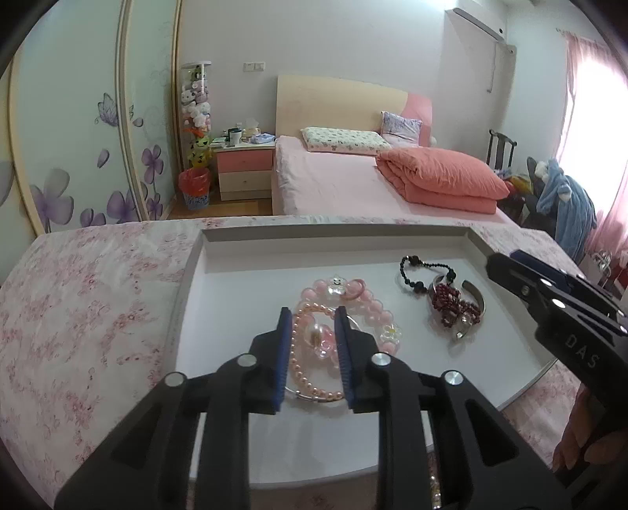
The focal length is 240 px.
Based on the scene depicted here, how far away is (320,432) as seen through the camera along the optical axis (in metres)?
0.119

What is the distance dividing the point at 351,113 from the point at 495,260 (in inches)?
83.17

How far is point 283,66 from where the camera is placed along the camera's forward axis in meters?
1.532

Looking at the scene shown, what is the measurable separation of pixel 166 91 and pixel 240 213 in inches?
47.93

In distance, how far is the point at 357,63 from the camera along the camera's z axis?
1.583m

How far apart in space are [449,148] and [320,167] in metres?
1.844

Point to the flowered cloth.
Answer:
(90, 314)

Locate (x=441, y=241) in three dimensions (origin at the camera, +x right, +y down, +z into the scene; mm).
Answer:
(162, -18, 273)

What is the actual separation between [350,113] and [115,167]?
1826 mm

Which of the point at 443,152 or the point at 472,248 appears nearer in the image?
the point at 472,248

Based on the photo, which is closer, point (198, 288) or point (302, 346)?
point (302, 346)

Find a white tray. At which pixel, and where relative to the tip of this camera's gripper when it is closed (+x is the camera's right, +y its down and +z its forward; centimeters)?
(393, 243), offset (8.9, -4.9, 12.9)

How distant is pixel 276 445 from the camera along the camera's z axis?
0.359 ft

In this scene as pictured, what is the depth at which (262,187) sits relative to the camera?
1.836m

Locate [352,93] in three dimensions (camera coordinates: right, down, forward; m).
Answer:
(0.339, -1.391, 1.715)

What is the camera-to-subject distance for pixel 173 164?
1704 mm

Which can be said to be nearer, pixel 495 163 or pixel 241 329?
pixel 241 329

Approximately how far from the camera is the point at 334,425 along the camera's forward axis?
0.403ft

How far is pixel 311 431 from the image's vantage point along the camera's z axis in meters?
0.119
